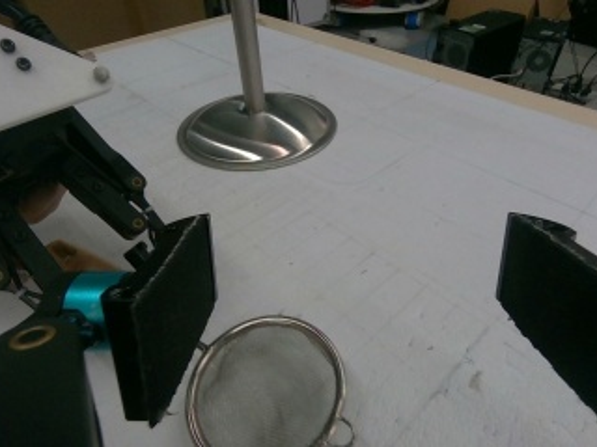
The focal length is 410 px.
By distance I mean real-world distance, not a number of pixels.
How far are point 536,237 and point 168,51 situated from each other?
1.910ft

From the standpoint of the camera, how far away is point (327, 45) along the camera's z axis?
58.1 cm

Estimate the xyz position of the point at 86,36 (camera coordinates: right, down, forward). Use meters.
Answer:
(-0.890, -0.791, 1.731)

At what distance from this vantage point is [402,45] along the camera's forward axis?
99.86 inches

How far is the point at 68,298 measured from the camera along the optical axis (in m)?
0.074

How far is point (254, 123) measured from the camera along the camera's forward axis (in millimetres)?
373

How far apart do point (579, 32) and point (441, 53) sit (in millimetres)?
1472

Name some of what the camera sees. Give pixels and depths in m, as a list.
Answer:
- strainer bowl (263,386): 0.190 m

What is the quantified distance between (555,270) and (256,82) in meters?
0.321

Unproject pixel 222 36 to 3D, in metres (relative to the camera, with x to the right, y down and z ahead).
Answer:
(-0.112, -0.280, 0.607)

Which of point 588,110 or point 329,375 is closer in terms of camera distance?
point 329,375

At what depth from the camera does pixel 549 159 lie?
32.0 cm

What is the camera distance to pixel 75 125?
200 millimetres

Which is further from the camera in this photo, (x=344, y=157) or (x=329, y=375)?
(x=344, y=157)

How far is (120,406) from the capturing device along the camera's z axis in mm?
188

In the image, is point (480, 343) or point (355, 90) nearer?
point (480, 343)

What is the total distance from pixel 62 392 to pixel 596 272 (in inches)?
3.32

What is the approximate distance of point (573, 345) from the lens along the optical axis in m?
0.075
